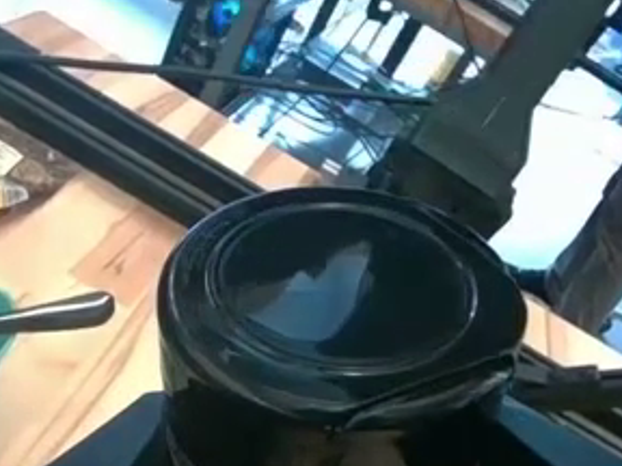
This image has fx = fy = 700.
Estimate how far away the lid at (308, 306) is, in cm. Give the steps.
Physical size ≈ 4.3 cm
Endpoints: (160, 306), (523, 306)
Size in pixels = 523 − 160 = 363 px
Distance = focal length × physical size / size in pixels = 700 × 4.3 / 363 = 8.3 cm
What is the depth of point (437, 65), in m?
2.708
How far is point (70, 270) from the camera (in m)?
0.435
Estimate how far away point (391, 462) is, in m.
0.074
